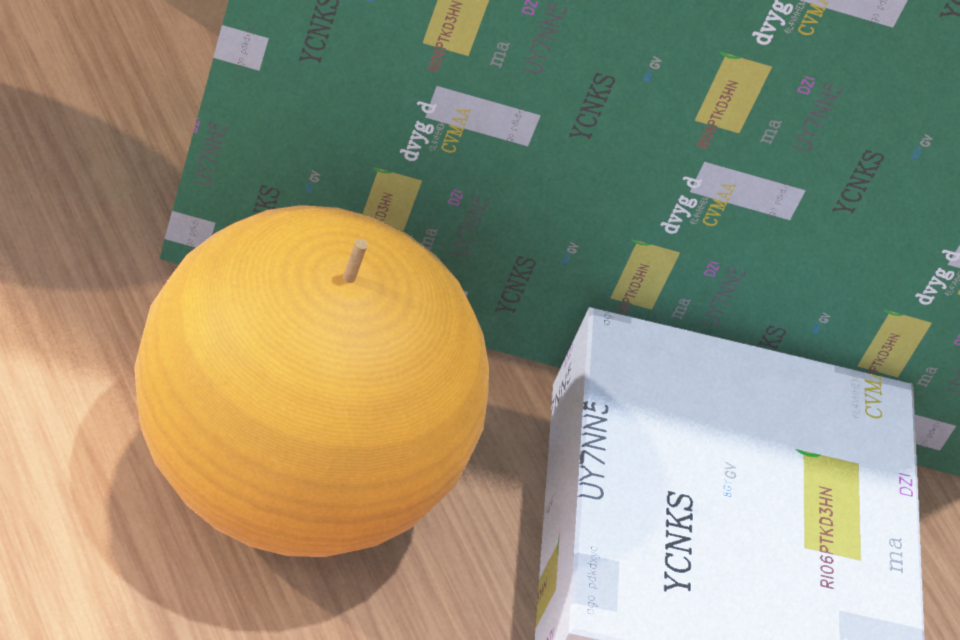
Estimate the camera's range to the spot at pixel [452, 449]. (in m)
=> I'd say 0.513 m.
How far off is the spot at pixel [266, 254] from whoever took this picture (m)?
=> Estimated at 0.508 m.
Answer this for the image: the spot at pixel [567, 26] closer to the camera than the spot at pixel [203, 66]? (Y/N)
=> Y
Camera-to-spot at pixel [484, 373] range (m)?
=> 0.523 m from the camera.
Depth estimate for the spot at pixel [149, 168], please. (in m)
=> Around 0.598 m.
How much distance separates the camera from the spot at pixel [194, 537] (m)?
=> It's about 0.538 m away.
